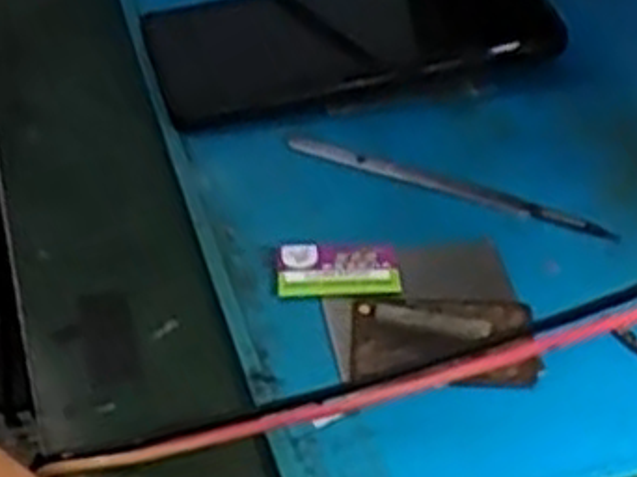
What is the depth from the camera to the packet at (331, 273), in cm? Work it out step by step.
Edge pixels: (275, 271), (399, 271)
Actual size across the view ≈ 4.4 cm
Size in the image = 399 - 275 = 124 px
Focal length ≈ 1180 px
Depth = focal length * actual size / size in the image = 1180 * 4.4 / 124 = 41.9 cm
